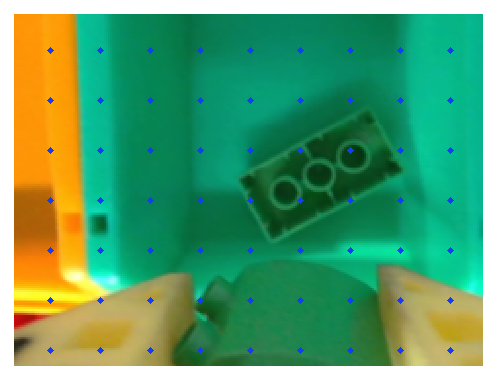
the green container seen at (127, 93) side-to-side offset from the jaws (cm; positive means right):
-4.9
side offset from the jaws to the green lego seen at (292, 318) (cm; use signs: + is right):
+0.2
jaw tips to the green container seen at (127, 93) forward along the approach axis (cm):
5.2
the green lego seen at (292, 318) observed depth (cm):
7.7
